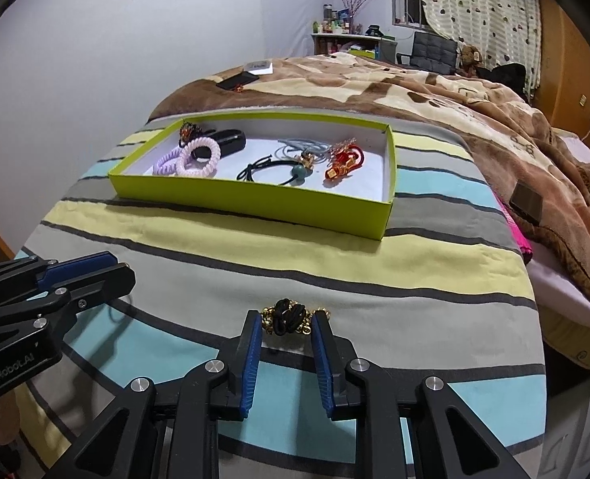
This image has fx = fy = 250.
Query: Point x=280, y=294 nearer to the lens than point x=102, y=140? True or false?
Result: True
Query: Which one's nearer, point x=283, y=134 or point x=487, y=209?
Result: Point x=487, y=209
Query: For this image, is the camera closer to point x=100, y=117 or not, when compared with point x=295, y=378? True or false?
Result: False
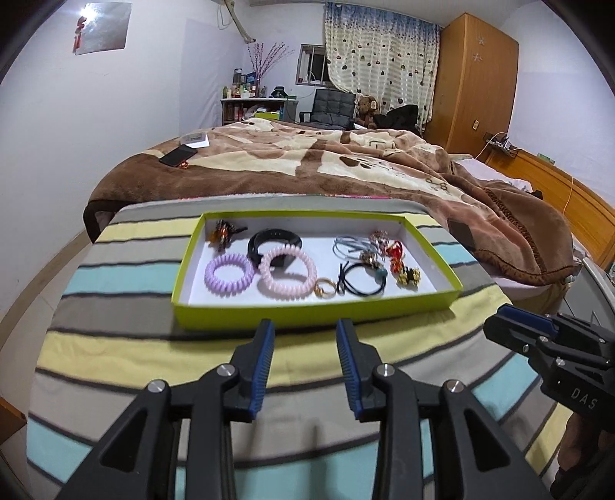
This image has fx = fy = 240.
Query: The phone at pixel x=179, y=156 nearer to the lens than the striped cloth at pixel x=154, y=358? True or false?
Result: False
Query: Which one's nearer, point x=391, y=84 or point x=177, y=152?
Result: Point x=177, y=152
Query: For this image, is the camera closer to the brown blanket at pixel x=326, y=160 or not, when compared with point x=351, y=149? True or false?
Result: True
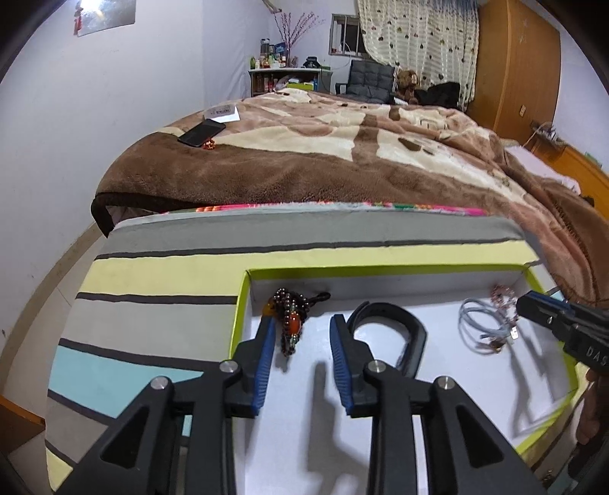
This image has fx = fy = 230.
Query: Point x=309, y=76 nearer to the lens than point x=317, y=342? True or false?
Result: False
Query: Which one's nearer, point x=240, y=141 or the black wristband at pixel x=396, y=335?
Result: The black wristband at pixel x=396, y=335
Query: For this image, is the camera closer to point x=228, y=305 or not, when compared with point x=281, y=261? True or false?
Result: True
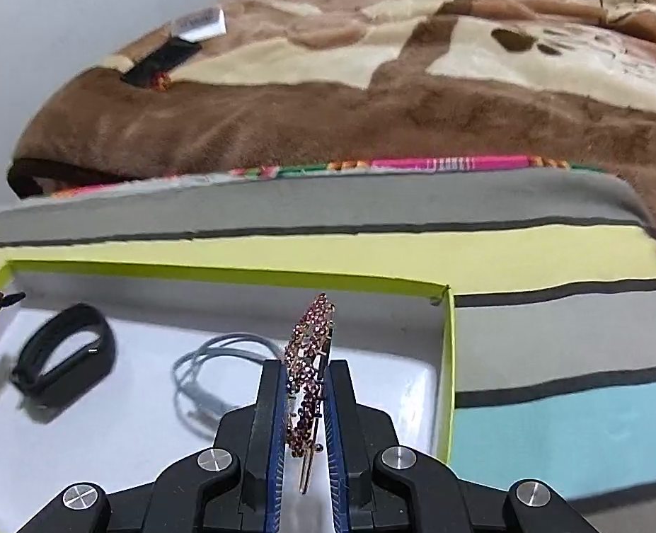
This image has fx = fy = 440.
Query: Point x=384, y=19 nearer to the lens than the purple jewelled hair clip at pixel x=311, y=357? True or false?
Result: False
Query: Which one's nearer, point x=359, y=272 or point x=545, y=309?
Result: Point x=545, y=309
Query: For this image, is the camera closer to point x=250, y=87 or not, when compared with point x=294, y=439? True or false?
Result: False
